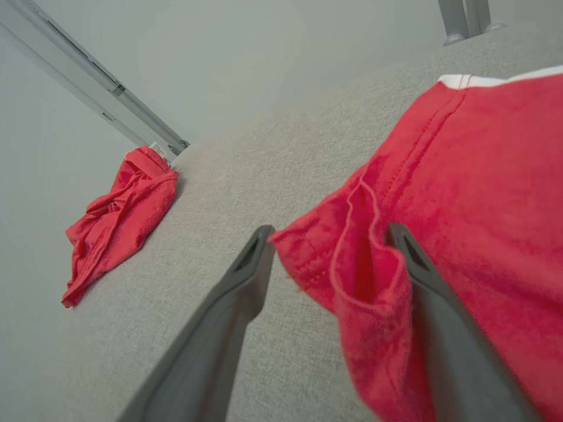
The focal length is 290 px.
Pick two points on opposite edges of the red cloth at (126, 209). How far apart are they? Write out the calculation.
True size ≈ 23.0 cm
Endpoints: (67, 285), (165, 160)
Apparent size = √((165 - 67)² + (285 - 160)²) = 159 px
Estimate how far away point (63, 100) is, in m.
0.866
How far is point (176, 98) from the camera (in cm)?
94.2
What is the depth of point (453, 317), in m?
0.069
